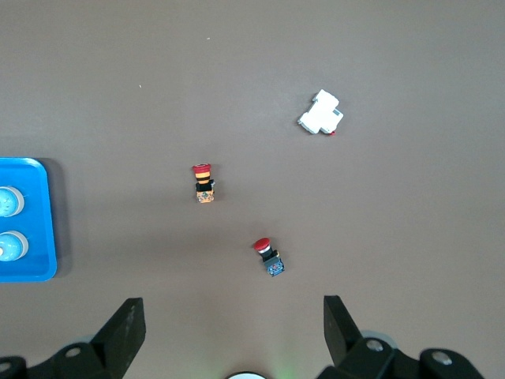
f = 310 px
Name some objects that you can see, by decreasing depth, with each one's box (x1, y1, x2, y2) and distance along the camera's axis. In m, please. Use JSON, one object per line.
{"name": "small toy figure", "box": [253, 238, 284, 277], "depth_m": 0.652}
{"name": "blue plastic tray", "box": [0, 158, 57, 283], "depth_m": 0.635}
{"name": "light blue cup", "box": [0, 231, 28, 262], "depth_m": 0.630}
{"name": "small toy figure", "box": [193, 163, 215, 203], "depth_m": 0.627}
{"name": "light blue cup", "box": [0, 186, 24, 217], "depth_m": 0.616}
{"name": "white toy car", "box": [298, 89, 343, 133], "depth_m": 0.600}

